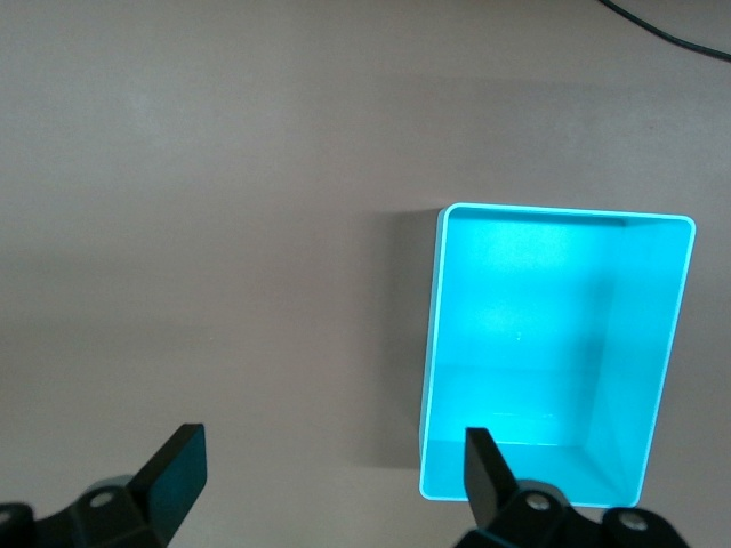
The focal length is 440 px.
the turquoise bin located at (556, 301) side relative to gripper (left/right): right
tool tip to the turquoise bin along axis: 0.34 meters
